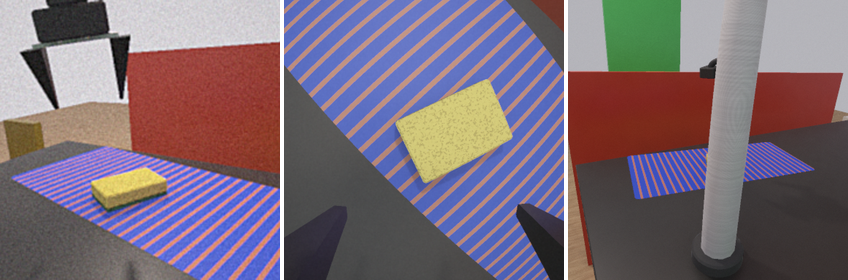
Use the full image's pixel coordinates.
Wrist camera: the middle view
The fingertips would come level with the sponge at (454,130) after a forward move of 0.14 m.
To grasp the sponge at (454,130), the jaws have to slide right.
